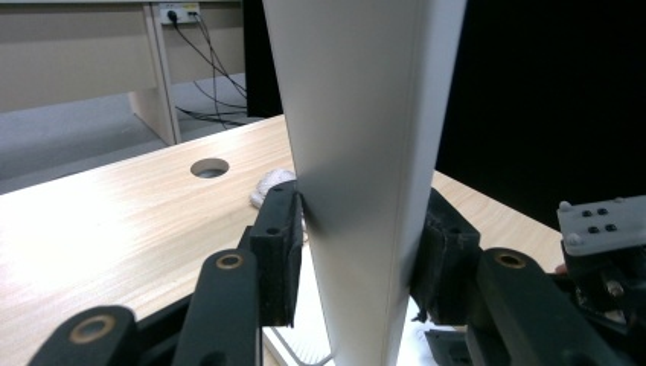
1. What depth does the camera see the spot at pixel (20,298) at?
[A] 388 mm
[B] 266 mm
[B]
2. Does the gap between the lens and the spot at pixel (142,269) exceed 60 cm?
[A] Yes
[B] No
[B]
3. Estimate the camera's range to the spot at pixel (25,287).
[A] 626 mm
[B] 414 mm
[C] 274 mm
[C]
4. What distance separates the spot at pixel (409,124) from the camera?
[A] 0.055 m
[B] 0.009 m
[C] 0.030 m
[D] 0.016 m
[A]
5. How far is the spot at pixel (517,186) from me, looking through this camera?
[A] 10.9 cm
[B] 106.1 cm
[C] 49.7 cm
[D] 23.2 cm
[B]
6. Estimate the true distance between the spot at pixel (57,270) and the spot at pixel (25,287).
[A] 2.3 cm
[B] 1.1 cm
[A]
